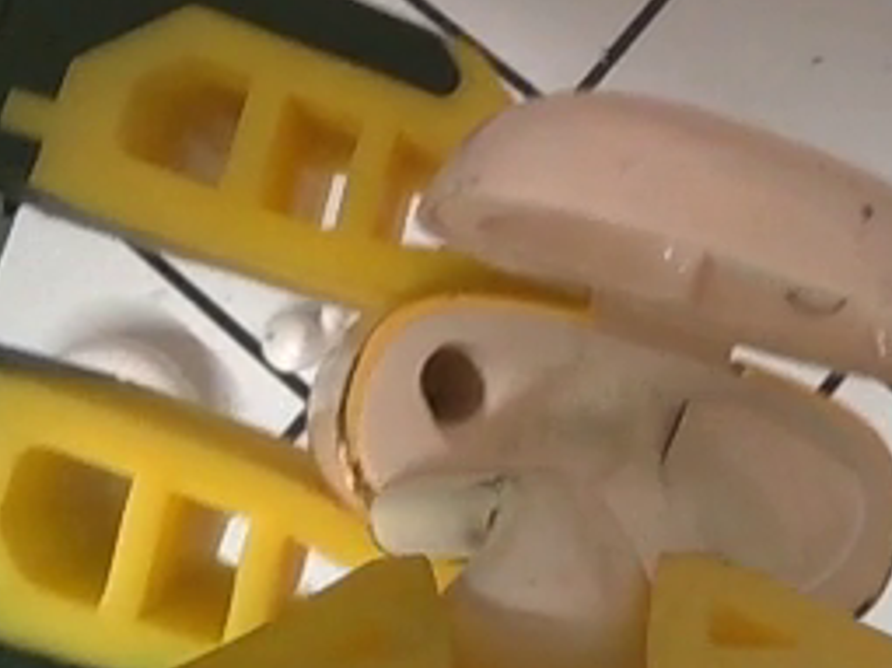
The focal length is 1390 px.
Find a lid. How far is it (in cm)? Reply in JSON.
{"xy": [732, 232], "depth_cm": 9.6}
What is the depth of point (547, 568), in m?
0.087
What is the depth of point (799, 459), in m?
0.112
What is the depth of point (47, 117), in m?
0.118
